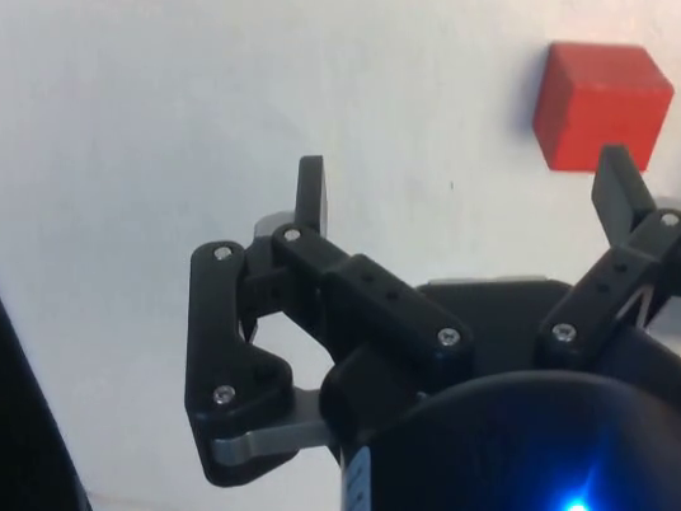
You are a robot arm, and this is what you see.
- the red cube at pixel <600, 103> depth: 37.0 centimetres.
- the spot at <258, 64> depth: 41.0 centimetres.
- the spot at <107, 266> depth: 49.4 centimetres.
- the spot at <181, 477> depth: 63.3 centimetres.
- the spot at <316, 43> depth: 40.3 centimetres.
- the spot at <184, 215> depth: 47.0 centimetres.
